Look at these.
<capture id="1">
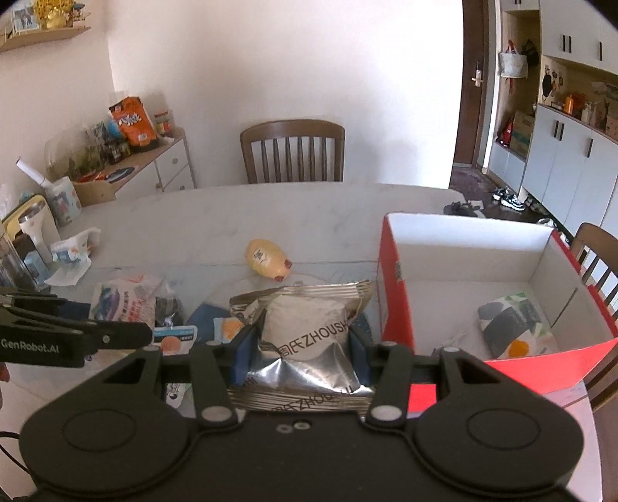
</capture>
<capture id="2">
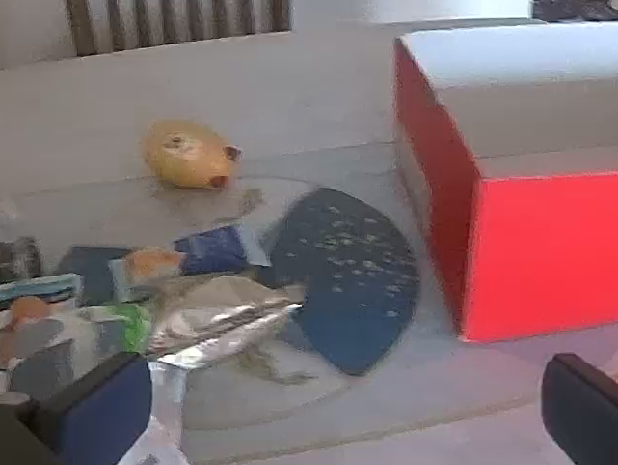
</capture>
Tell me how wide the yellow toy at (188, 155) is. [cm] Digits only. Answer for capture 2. 5.2
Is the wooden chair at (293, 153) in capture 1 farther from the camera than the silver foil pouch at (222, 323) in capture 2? Yep.
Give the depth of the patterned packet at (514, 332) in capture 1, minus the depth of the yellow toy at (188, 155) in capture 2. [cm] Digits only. -26.0
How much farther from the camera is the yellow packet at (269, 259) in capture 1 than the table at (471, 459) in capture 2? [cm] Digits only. 6.8
